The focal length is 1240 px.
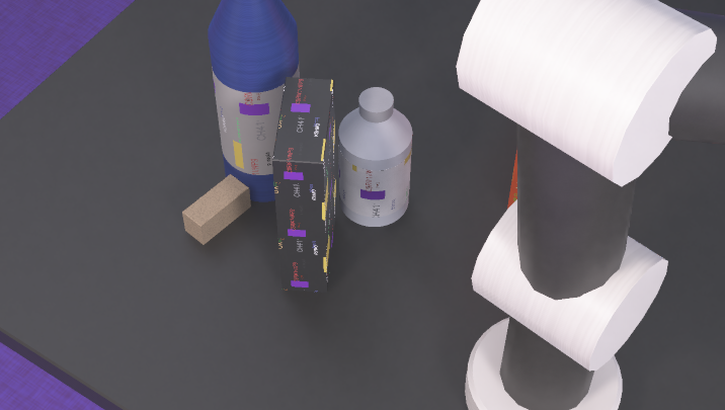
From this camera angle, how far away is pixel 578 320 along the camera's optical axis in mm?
857

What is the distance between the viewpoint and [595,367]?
896 millimetres

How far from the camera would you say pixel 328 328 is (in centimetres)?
108.6

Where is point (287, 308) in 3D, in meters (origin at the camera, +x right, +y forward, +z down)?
(-0.067, 1.099, 0.092)

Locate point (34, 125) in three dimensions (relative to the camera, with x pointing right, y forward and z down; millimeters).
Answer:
(-327, 1231, -80)

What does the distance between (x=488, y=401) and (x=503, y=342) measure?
58 mm

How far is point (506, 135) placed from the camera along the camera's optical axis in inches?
48.31

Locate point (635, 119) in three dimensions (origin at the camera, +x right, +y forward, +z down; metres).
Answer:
(0.139, 0.634, -0.043)

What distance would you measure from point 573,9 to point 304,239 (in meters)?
0.450

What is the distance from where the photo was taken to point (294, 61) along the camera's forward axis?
3.470 ft

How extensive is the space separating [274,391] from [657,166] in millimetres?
437

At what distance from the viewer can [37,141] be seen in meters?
1.218

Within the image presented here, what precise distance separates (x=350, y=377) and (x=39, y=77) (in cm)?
136.4

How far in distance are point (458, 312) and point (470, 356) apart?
0.236 feet

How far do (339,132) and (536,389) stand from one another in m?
0.290

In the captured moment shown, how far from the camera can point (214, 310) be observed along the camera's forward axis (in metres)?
1.097

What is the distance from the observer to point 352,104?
125.1cm

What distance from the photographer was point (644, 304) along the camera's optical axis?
2.979 ft
